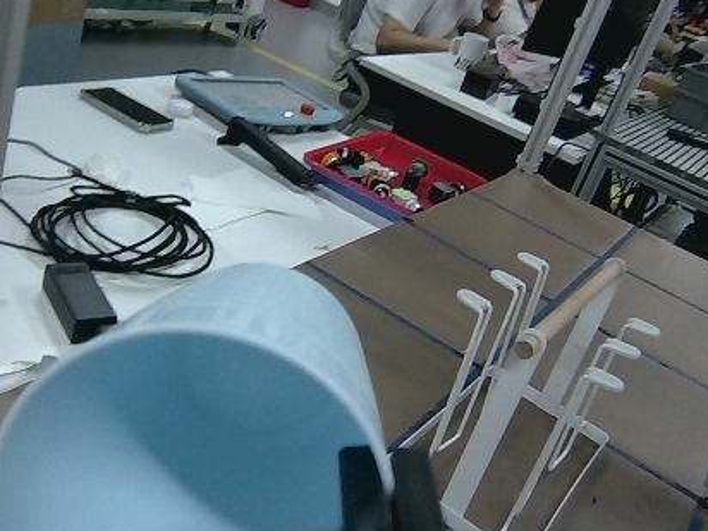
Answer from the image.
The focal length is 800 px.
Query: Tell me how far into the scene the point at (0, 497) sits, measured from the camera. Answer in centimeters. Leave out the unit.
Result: 16.0
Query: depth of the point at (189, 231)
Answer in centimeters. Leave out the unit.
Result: 113.9
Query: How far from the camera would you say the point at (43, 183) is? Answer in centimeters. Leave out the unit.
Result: 115.1
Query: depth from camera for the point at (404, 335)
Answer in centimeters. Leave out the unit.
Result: 88.5
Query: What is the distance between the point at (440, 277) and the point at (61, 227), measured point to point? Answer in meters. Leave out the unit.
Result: 0.504
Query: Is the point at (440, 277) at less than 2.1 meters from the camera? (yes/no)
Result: yes
